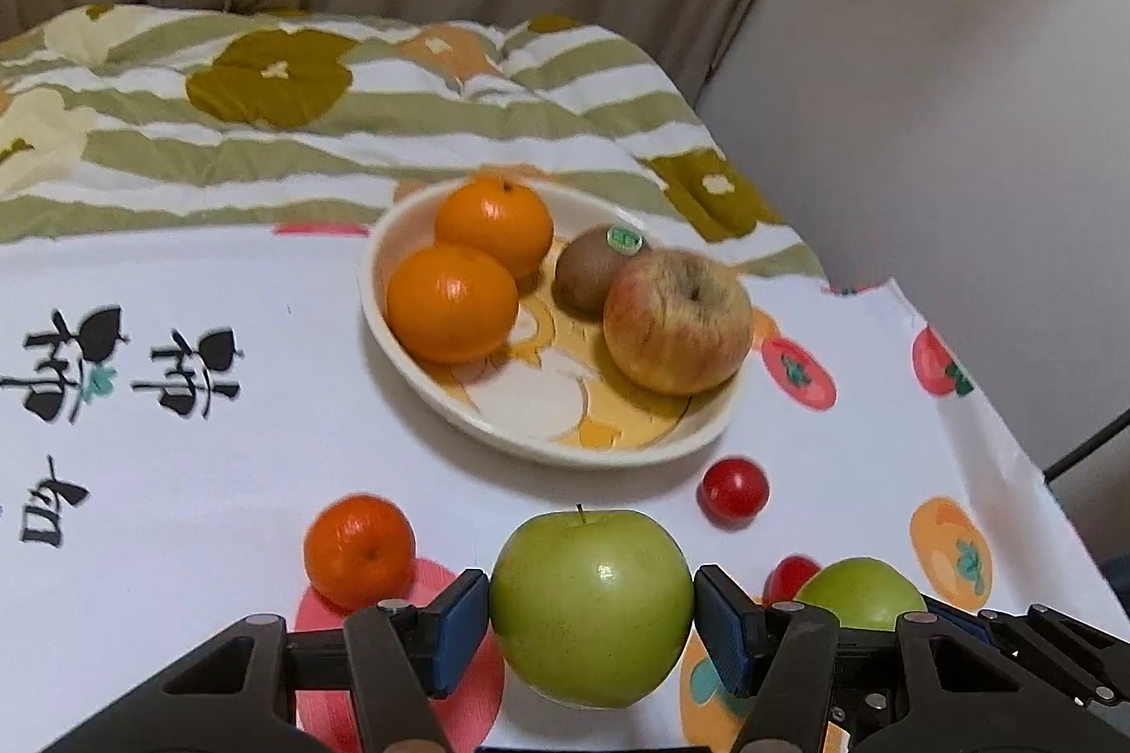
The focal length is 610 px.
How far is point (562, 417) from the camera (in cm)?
27.5
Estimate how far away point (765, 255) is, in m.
0.760
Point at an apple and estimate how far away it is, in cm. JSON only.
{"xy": [677, 324], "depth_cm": 25.7}
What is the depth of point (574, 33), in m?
0.922
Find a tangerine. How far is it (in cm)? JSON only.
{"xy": [359, 551], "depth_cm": 18.0}
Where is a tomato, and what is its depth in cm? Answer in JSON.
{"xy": [734, 492], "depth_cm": 26.8}
